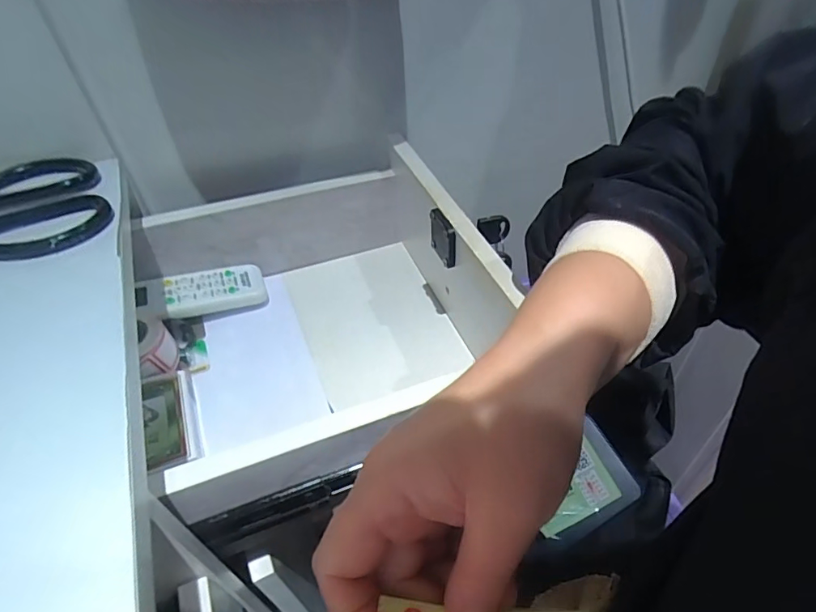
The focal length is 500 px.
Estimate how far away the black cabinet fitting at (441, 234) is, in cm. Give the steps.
Endpoints: (442, 211), (445, 267)
Real size ≈ 4.4 cm
Apparent size = √((445 - 442)² + (267 - 211)²) = 56 px
Distance = focal length · real size / apparent size = 500 · 4.4 / 56 = 39.3 cm
